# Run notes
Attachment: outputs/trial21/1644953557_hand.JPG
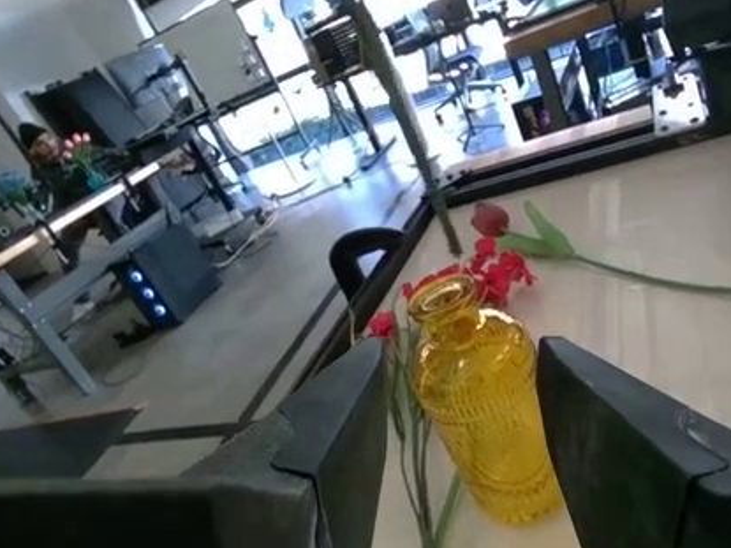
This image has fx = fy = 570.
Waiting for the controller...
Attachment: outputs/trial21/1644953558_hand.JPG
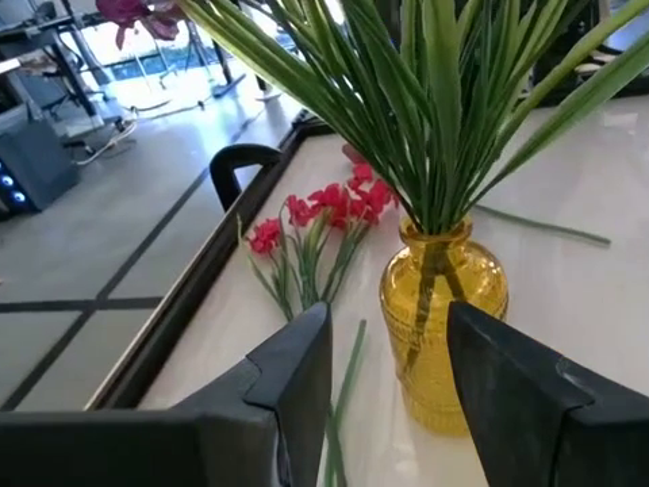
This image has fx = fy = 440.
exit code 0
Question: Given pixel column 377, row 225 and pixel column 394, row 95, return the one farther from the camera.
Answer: Pixel column 377, row 225.

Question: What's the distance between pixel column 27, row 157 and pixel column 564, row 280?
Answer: Roughly 11.4 feet.

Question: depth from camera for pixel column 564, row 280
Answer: Roughly 1.1 feet.

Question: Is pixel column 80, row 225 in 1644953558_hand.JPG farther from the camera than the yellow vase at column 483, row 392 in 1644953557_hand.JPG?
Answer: Yes.

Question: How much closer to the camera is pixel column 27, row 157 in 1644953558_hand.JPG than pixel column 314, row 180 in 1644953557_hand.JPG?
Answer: 5.9 feet.

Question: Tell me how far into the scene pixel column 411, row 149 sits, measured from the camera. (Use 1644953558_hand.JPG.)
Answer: Roughly 0.5 feet.

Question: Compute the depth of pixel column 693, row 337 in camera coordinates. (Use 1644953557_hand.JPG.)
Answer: Roughly 1.2 feet.

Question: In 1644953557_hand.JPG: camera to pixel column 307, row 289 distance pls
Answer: Roughly 10.0 feet.

